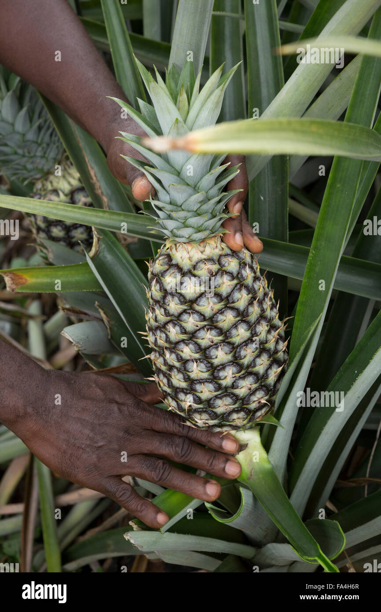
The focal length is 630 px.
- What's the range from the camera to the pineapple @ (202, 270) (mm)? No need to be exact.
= 541
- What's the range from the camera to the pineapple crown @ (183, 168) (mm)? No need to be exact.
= 524
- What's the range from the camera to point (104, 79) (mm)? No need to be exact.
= 688
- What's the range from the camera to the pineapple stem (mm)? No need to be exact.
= 568
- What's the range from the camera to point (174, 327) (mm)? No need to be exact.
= 551
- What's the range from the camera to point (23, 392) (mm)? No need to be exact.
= 615
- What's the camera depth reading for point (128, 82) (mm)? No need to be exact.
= 689
